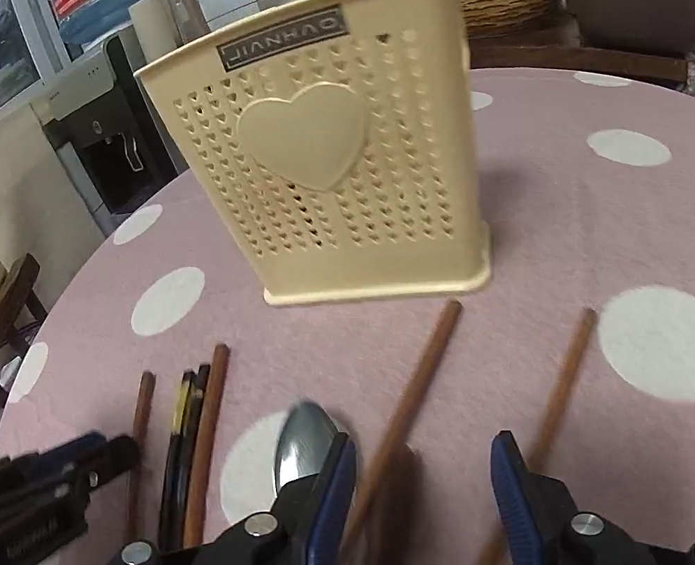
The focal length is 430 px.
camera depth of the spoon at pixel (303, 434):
16 cm.
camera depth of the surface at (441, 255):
20 cm.
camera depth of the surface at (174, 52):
15 cm.
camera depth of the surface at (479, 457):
15 cm.
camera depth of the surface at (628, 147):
28 cm.
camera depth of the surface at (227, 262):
31 cm.
